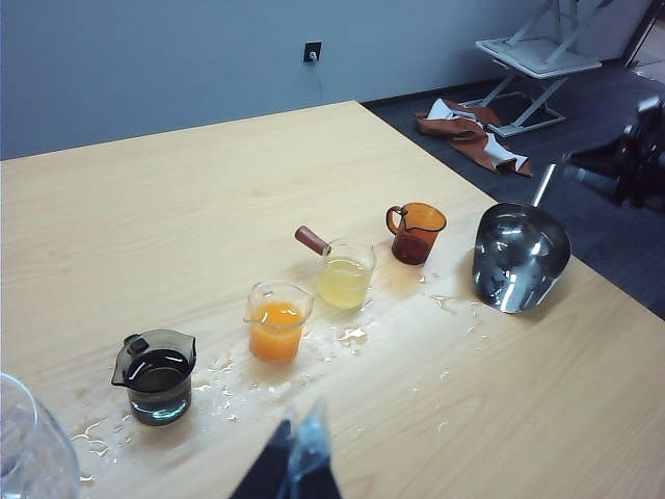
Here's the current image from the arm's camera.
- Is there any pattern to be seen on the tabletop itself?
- Yes, it has a fine, light wood grain.
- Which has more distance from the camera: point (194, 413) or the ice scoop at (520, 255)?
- The ice scoop at (520, 255)
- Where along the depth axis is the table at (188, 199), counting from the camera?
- 24.7 inches
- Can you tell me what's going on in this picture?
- Several small glass pitchers of liquid and a shiny metal scoop sit on a wet wooden table, with gripper parts visible at the edges of the view.
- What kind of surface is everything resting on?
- Everything is resting on a light wood-toned table.
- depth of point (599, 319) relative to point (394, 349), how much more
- 3.8 inches
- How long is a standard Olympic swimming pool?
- 50 metres
